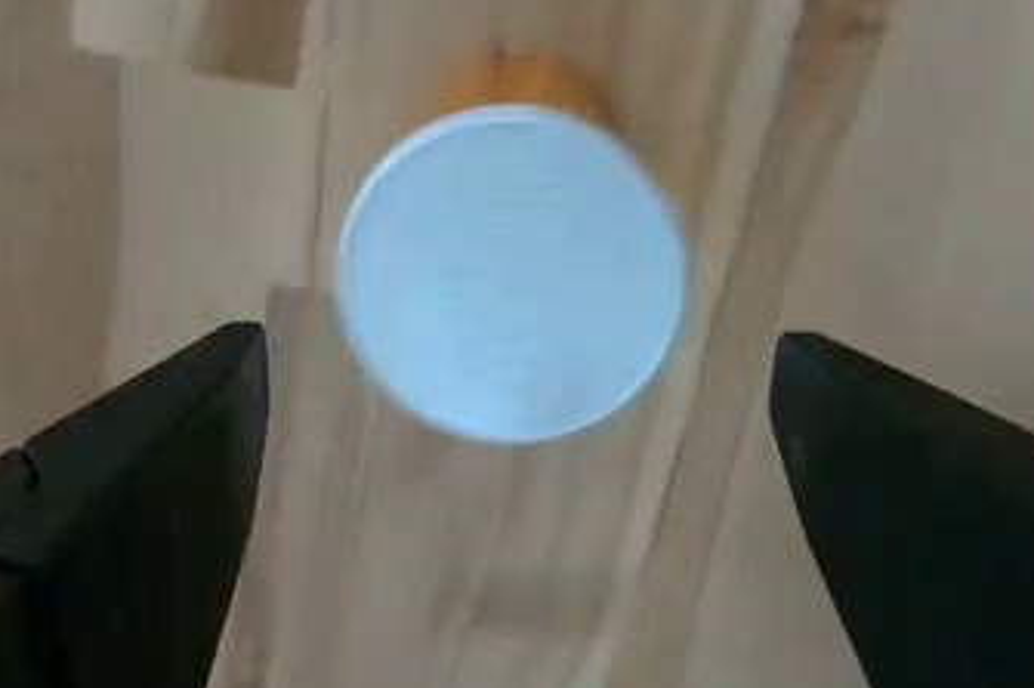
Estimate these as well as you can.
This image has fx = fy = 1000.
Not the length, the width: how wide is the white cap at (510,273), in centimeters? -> 4.5 cm
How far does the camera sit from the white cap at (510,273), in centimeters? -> 13.0 cm
